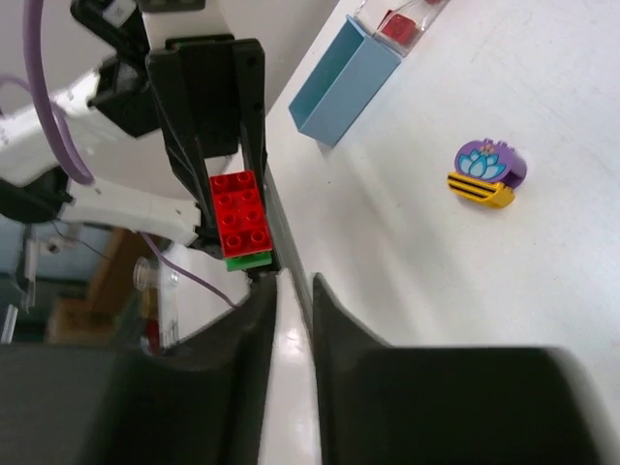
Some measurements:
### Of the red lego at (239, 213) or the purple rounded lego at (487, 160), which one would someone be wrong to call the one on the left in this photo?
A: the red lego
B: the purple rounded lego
B: the purple rounded lego

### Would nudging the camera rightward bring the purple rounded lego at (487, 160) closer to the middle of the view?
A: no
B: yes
B: yes

